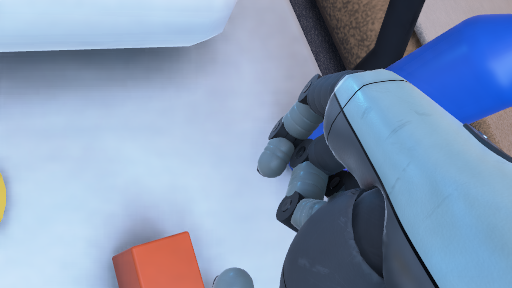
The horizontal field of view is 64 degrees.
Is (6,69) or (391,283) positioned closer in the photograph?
(391,283)

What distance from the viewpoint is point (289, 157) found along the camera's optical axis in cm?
19.6

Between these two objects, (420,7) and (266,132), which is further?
(420,7)

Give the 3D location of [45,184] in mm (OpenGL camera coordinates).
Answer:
(-137, -26, -267)

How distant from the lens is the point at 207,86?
1.228 ft

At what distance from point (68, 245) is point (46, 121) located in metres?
0.09

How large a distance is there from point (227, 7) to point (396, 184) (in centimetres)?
24.5

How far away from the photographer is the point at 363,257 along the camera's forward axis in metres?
0.10

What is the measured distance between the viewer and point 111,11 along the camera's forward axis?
0.807 ft

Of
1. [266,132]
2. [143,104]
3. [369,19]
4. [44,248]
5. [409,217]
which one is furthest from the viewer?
[369,19]

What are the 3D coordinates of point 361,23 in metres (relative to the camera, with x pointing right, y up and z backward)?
(0.320, 0.366, -1.247)

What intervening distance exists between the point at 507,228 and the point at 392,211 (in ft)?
0.07

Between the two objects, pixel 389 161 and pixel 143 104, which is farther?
pixel 143 104

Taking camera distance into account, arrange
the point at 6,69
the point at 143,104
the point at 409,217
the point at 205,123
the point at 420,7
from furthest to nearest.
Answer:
the point at 420,7
the point at 205,123
the point at 143,104
the point at 6,69
the point at 409,217

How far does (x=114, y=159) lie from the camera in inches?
11.78

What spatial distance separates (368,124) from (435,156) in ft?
0.08

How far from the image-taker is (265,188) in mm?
370

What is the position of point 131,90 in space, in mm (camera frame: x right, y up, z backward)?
(-99, 43, -328)

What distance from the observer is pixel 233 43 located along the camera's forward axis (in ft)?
1.36

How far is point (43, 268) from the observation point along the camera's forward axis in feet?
0.82

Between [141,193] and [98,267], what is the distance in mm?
59

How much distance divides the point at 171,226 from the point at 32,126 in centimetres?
11.7

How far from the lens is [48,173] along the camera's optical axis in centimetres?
27.0
